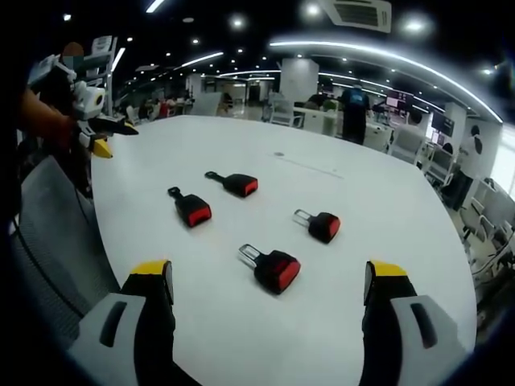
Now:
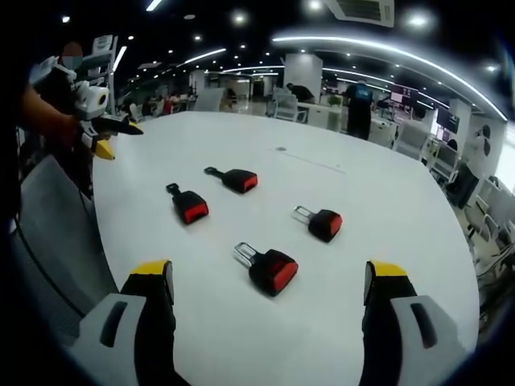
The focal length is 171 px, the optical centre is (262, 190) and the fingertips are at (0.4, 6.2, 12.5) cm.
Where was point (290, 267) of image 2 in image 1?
[294, 267]
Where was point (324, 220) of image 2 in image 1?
[324, 223]
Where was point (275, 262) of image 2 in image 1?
[279, 262]
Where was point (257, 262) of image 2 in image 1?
[262, 263]
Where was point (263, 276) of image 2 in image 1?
[268, 275]
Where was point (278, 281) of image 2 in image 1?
[283, 280]
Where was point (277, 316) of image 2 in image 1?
[278, 316]
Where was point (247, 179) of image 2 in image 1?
[248, 184]
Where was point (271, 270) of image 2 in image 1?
[276, 270]
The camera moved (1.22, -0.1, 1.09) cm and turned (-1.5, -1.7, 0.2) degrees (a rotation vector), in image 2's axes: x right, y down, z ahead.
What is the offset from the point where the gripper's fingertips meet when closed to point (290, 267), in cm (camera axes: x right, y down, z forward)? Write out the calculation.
In image 1: (294, 267)
Lens distortion: small
Without the rotation = (294, 267) rotated by (1.5, 1.7, -0.2) degrees = (299, 262)
Shift in x = 299 - 290 = 9 px, too small to triangulate
Depth ≈ 19.0 cm
Right of the camera ≈ 3.4 cm
Down from the camera ≈ 9.4 cm
From the fingertips = (right, down, depth) - fingertips = (3.4, 9.4, 19.0) - (0.4, 6.2, 12.5) = (3.0, 3.2, 6.5) cm
Would closing now pinch that exact spot? no
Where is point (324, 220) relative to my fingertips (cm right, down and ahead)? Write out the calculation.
In image 1: (324, 223)
Lens distortion: small
Without the rotation = (324, 223) rotated by (1.5, 1.7, -0.2) degrees = (330, 218)
Shift in x = 330 - 324 = 6 px, too small to triangulate
Depth ≈ 25.6 cm
Right of the camera ≈ 9.9 cm
Down from the camera ≈ 4.8 cm
From the fingertips = (right, down, depth) - fingertips = (9.9, 4.8, 25.6) - (0.4, 6.2, 12.5) = (9.5, -1.4, 13.1) cm
Would closing now pinch that exact spot? no
